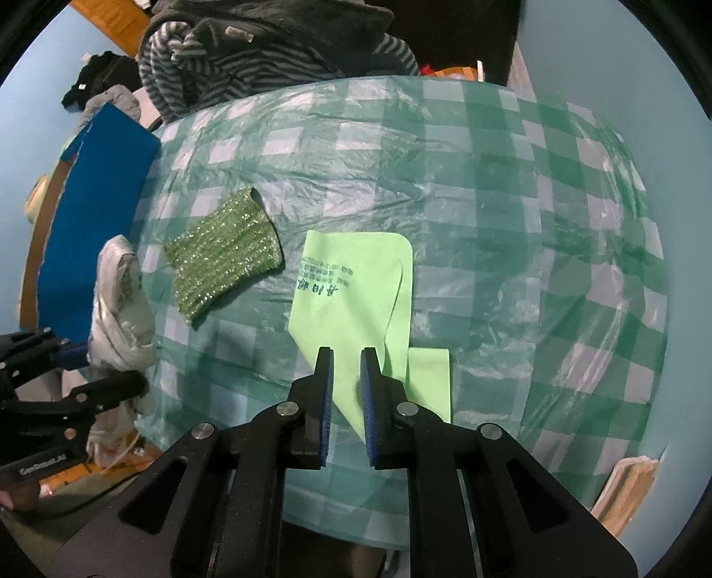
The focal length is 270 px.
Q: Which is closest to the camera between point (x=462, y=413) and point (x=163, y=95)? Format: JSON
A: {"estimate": "point (x=462, y=413)"}
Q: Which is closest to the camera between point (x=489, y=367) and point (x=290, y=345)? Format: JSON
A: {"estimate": "point (x=489, y=367)"}
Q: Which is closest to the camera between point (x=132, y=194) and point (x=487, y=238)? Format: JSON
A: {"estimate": "point (x=487, y=238)"}
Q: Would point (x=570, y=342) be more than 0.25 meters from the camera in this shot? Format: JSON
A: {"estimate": false}
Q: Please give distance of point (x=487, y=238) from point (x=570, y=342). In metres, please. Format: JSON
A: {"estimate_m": 0.088}
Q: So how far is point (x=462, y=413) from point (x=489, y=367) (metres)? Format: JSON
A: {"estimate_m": 0.032}
